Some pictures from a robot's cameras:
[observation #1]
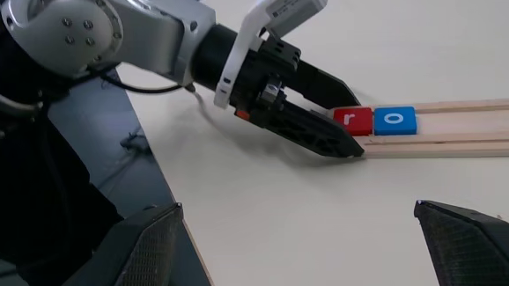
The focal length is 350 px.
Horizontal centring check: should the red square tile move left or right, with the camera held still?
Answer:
left
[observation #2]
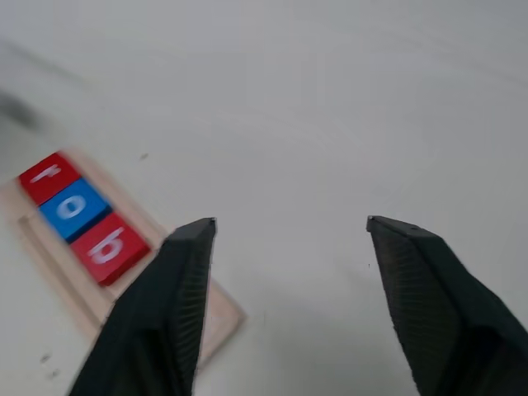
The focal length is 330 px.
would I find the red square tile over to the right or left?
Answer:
left
